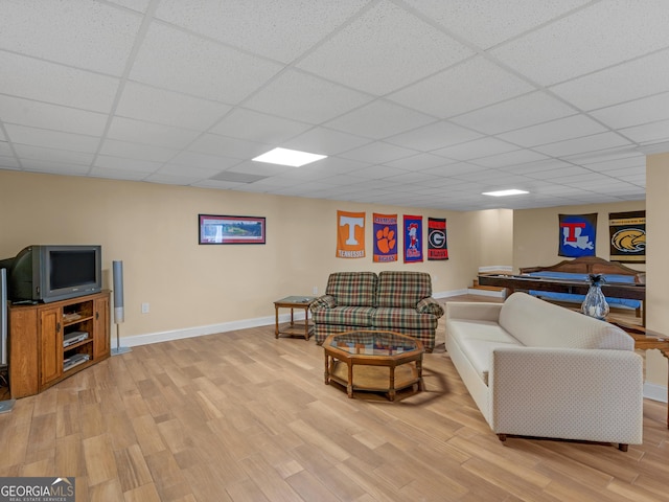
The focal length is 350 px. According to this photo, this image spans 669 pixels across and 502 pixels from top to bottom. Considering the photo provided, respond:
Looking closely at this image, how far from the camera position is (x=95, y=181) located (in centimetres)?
434

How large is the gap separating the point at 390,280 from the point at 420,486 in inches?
128

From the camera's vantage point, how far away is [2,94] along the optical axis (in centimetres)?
195

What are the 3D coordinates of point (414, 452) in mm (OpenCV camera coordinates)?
(500, 1257, 2182)

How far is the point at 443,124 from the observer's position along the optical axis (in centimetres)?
254

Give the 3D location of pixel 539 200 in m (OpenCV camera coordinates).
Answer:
(3.97, -0.98, 6.74)

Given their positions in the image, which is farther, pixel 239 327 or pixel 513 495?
pixel 239 327

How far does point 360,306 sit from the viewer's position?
16.0 feet

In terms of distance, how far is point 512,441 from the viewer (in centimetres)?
229

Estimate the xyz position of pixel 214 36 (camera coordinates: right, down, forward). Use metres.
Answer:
(-0.49, -0.89, 1.44)

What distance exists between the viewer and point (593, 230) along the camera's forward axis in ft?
24.1

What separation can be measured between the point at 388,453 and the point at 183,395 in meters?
1.87

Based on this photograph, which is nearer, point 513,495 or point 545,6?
point 545,6

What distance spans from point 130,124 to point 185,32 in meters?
1.35

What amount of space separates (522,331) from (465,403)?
95cm

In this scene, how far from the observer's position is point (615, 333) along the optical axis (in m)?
2.26

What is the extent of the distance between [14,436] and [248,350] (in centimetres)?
223

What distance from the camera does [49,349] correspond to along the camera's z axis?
128 inches

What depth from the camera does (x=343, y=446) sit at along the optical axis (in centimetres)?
226

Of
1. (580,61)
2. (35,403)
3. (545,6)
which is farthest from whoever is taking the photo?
(35,403)

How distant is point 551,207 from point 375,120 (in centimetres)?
720

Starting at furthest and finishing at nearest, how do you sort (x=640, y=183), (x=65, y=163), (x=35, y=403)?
(x=640, y=183) > (x=65, y=163) > (x=35, y=403)

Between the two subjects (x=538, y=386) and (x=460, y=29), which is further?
(x=538, y=386)
